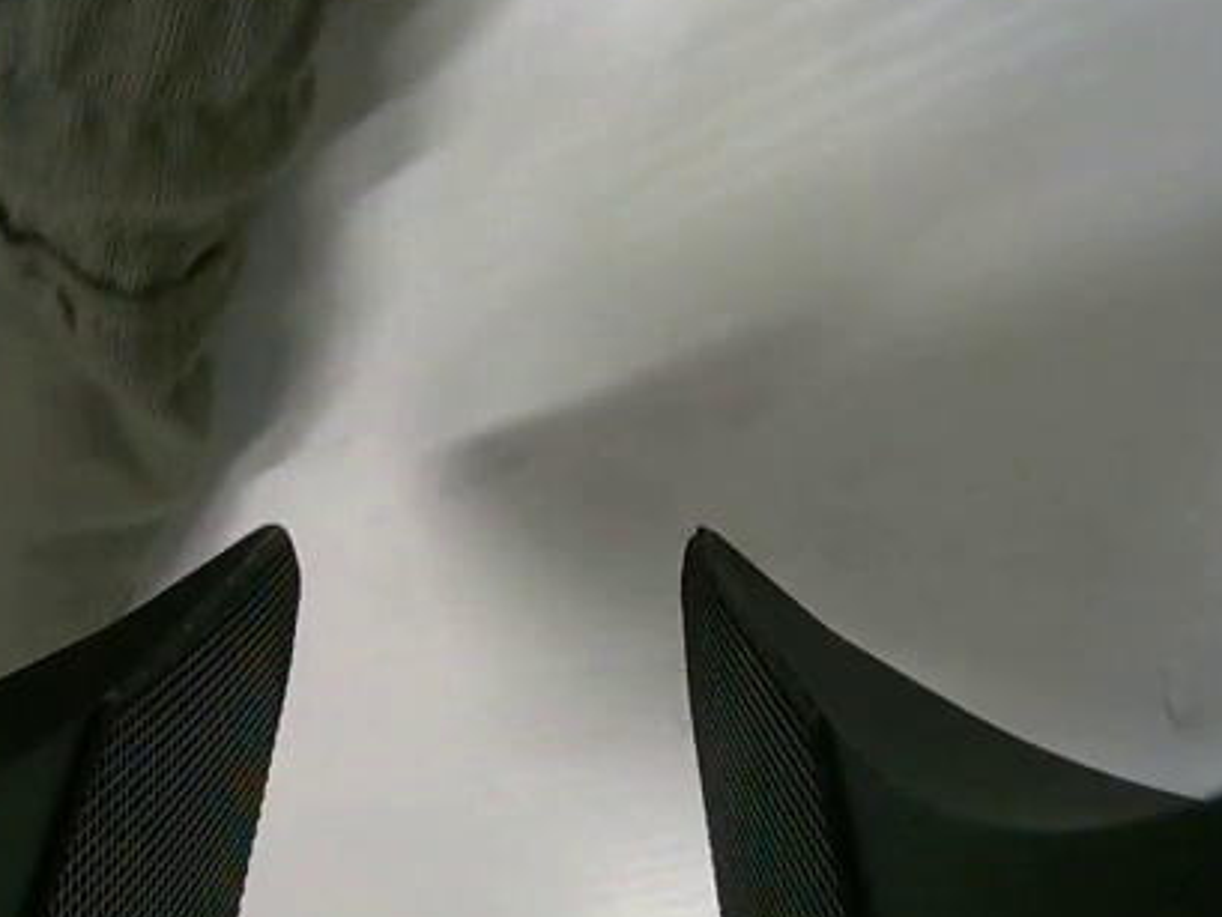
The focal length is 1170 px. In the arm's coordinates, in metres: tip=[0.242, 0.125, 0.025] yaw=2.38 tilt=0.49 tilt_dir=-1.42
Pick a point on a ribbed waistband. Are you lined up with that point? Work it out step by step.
Ribbed waistband: pixel (31, 85)
Spot straight below the gripper: (544, 476)
Offset right in the image ≈ -0.050 m
Offset up in the image ≈ 0.056 m
Image right, in the arm's axes = (cos(yaw), sin(yaw)) = (cos(2.38), sin(2.38)) = (-0.724, 0.690)
Image up, in the arm's axes = (-sin(yaw), cos(yaw)) = (-0.690, -0.724)
Move = offset right · image right + offset up · image up = -0.050 · (-0.724, 0.690) + 0.056 · (-0.690, -0.724) = (-0.002, -0.075) m
Goal = tip + move = (0.242, 0.125) + (-0.002, -0.075) = (0.240, 0.050) m
Distance to move = √((-0.002)² + (-0.075)²) = 0.075 m
Lined up (within 0.02 m)? 0.075 ≥ 0.02, so no
